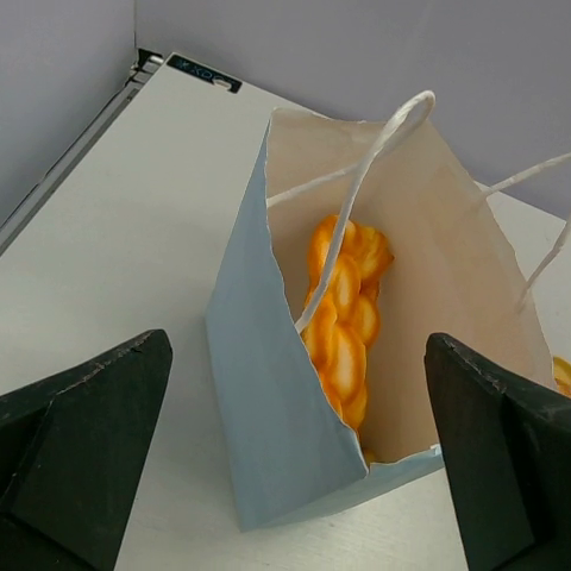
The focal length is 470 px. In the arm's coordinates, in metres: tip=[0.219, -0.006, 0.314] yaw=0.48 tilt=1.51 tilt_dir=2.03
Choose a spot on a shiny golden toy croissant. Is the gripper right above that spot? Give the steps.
Shiny golden toy croissant: pixel (343, 327)
Where the gripper would land: (186, 511)
Gap right in the picture ≈ 0.078 m
Gap up in the picture ≈ 0.102 m
Picture right, in the arm's axes = (cos(yaw), sin(yaw)) = (cos(0.48), sin(0.48)) = (0.887, 0.462)
Picture up, in the arm's axes = (-sin(yaw), cos(yaw)) = (-0.462, 0.887)
Move = gap right × picture right + gap up × picture up = 0.078 × (0.887, 0.462) + 0.102 × (-0.462, 0.887) = (0.022, 0.127) m
Goal = tip + move = (0.219, -0.006) + (0.022, 0.127) = (0.241, 0.121) m
Length of the move = √(0.022² + 0.127²) = 0.129 m
Lined up (within 0.02 m)? 0.129 ≥ 0.02, so no
